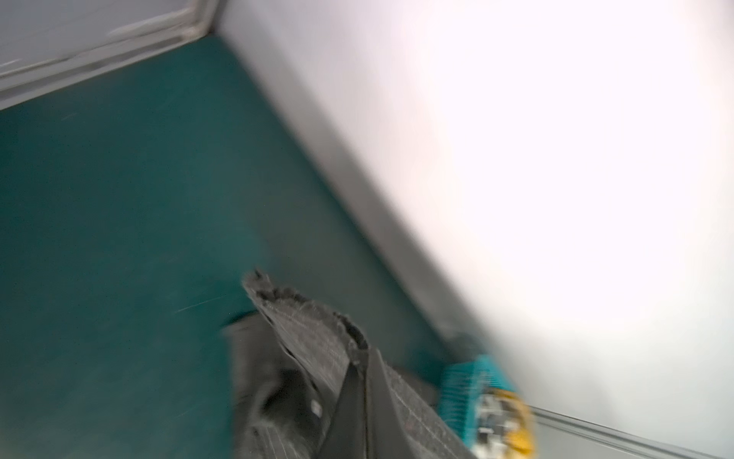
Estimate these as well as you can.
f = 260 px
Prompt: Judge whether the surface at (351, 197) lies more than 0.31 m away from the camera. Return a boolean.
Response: true

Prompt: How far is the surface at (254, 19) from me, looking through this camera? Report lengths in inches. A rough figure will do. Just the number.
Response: 14

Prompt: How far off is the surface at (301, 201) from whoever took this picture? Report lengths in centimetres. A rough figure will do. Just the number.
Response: 46

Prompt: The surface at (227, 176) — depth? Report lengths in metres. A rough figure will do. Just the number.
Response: 0.38

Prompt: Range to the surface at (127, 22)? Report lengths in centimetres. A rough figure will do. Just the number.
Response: 31

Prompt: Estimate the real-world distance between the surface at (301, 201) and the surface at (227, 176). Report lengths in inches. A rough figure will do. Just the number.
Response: 5

